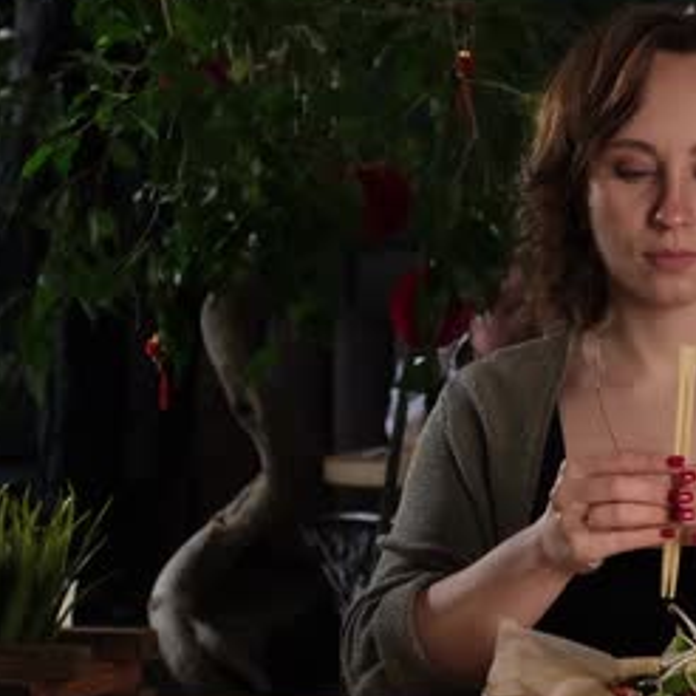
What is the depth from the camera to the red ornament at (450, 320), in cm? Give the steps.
Opposite edges: (416, 266), (416, 349)
True size across the line of sight ≈ 12.6 cm
Size in the image = 349 − 266 = 83 px
Focal length ≈ 2490 px
Distance = focal length × true size / size in the image = 2490 × 12.6 / 83 = 378.0 cm
